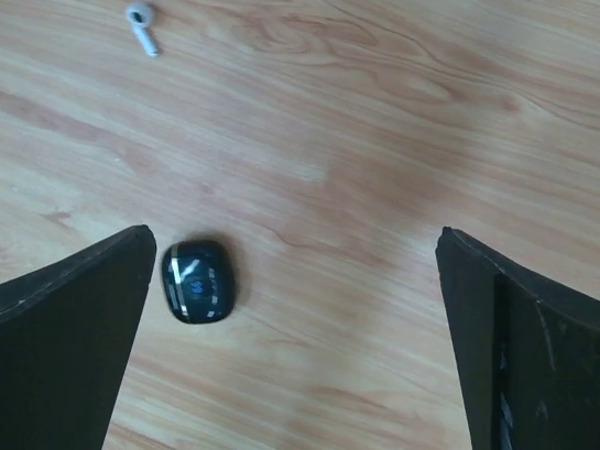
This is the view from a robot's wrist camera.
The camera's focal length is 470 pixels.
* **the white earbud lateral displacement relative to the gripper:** 3.8 inches to the left
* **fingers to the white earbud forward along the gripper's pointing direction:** 6.9 inches
